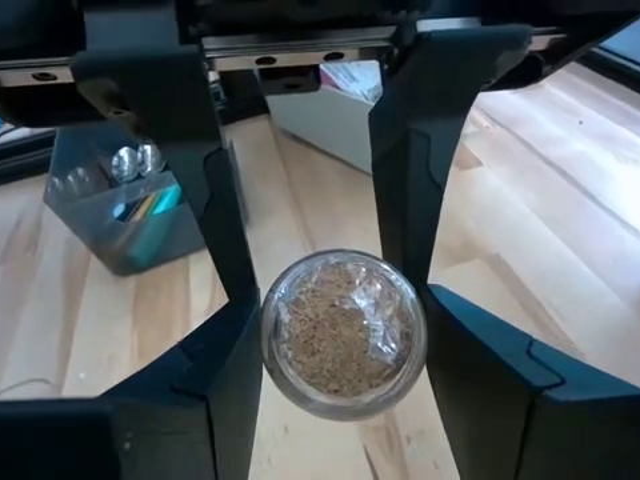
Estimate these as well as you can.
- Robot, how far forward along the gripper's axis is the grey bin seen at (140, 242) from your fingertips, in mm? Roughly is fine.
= 208
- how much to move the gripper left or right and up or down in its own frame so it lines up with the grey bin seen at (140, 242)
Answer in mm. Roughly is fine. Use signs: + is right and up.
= (-137, -62)
